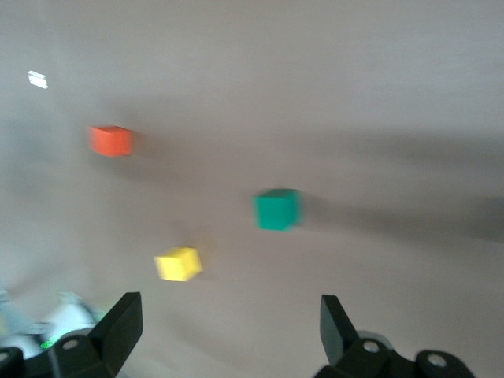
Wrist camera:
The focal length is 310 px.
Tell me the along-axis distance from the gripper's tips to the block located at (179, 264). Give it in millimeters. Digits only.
401
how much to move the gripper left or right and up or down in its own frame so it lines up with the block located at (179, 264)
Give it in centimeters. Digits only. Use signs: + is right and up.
[-12.7, -12.7]
